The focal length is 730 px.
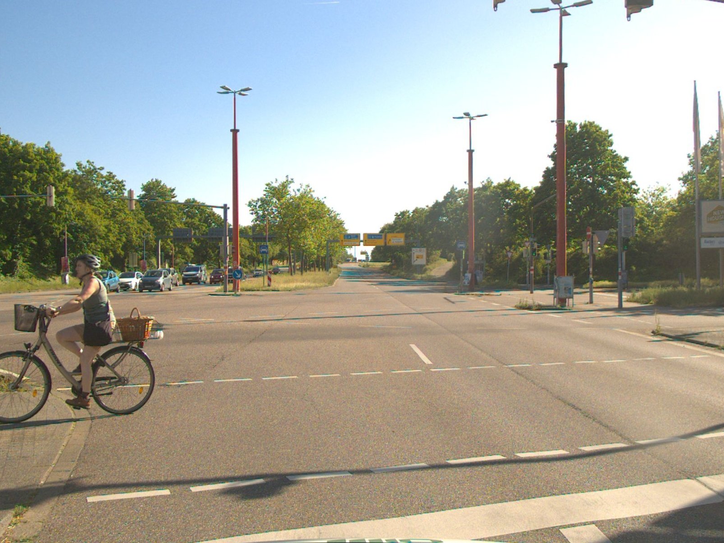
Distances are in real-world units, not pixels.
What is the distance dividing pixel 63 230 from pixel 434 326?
61677 millimetres

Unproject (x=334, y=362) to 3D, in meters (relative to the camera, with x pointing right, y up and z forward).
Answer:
(-0.48, -1.47, 12.43)

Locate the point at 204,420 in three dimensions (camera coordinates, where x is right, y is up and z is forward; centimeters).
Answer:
(-167, -150, 772)

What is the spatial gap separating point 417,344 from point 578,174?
56037mm

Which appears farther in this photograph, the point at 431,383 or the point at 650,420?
the point at 431,383

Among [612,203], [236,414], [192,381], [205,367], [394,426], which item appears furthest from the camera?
[612,203]

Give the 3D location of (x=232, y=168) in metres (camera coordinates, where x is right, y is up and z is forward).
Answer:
(-8.45, 6.42, 47.60)

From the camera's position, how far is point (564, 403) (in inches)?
346

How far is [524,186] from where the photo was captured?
73634mm

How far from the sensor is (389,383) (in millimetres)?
10248

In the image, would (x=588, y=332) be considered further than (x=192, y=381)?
Yes

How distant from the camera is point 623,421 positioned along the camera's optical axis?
25.4 ft

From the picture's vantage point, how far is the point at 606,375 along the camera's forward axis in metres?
11.3

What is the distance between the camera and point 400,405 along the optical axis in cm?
856

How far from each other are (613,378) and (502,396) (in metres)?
2.57

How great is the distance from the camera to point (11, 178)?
64540mm

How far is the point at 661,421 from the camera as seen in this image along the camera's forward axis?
7.79m

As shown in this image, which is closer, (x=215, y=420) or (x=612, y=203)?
(x=215, y=420)

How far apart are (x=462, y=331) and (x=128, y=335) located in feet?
38.6

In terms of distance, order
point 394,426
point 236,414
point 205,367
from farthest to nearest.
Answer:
point 205,367
point 236,414
point 394,426

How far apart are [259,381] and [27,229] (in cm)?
6793

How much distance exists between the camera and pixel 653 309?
2845 centimetres

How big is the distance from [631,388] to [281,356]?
19.4 ft
